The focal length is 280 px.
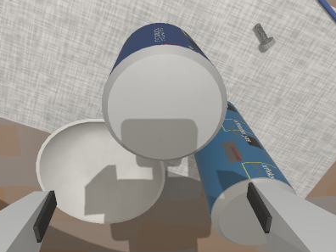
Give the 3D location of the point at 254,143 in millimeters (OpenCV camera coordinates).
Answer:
(61, 12, 198)

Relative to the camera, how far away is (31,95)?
10.36 inches

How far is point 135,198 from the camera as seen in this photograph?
305mm

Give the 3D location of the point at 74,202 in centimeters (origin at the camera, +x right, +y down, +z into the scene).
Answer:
(-10.3, 8.4, 29.9)

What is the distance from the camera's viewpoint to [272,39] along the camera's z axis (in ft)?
0.80

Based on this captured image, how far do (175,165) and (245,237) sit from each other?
0.470 ft

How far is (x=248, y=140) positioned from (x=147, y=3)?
141 mm

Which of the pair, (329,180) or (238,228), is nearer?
(238,228)

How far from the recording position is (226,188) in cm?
16.3

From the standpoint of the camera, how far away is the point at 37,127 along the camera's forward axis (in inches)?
11.00

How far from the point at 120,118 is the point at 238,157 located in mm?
79

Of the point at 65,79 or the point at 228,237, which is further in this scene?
the point at 65,79

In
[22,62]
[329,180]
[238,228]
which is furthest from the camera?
[329,180]

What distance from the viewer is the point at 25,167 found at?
301 mm

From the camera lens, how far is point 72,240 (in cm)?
35.5

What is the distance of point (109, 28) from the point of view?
0.24 meters

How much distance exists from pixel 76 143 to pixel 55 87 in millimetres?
62

